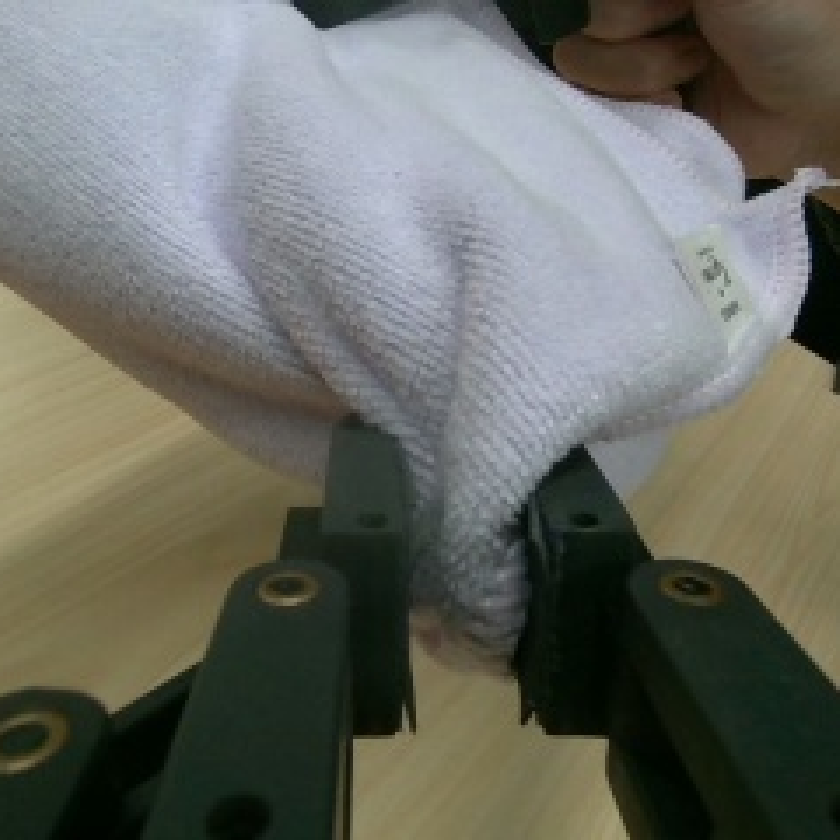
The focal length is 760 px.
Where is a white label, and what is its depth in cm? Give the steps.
Position in the image: (705, 264)
Edges: (694, 236), (740, 335)
Span in the image = sqrt((740 - 694)^2 + (335 - 236)^2) = 109 px
Actual span: about 1.8 cm
Depth = focal length * actual span / span in the image = 760 * 1.8 / 109 = 12.6 cm
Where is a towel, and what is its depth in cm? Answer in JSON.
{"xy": [334, 218], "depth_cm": 9.6}
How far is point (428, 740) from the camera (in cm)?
26.3
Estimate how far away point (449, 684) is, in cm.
28.0
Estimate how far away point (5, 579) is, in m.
0.263
